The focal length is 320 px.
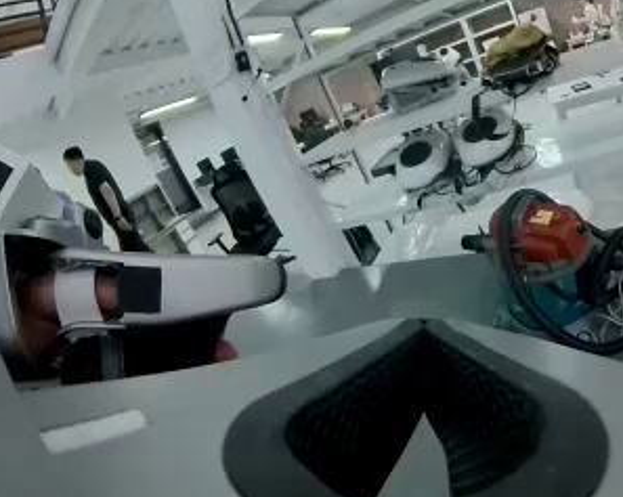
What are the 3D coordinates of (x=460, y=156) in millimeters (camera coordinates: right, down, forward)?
(661, -403, 1282)

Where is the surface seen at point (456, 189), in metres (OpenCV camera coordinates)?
(0.625, -0.241, 1.281)

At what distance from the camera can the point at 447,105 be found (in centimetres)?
114.6

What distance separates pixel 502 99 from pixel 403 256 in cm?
124.6

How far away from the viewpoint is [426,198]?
4.634 feet

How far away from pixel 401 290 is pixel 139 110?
517.2cm

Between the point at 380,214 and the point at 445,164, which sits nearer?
the point at 445,164

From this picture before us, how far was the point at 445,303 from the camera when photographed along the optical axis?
1274mm

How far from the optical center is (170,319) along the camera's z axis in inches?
5.95

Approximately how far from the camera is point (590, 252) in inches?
25.80

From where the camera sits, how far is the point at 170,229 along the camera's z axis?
4.610 metres

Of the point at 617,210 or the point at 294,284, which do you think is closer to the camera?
the point at 617,210

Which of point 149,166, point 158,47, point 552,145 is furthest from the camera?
point 149,166

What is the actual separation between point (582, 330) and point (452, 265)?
29.85 inches

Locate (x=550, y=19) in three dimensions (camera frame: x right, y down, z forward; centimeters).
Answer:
(400.0, -392.9, 346.7)

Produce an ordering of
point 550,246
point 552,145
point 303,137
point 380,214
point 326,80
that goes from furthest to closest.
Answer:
point 303,137 → point 326,80 → point 380,214 → point 552,145 → point 550,246

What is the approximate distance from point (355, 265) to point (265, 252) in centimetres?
98.7

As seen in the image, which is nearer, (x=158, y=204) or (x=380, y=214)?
(x=380, y=214)

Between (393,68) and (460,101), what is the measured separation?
48.1 centimetres

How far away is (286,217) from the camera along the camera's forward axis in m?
1.862

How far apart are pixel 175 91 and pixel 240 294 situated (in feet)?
19.262

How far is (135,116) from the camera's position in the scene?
4855 millimetres

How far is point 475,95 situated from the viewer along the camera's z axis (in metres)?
1.007
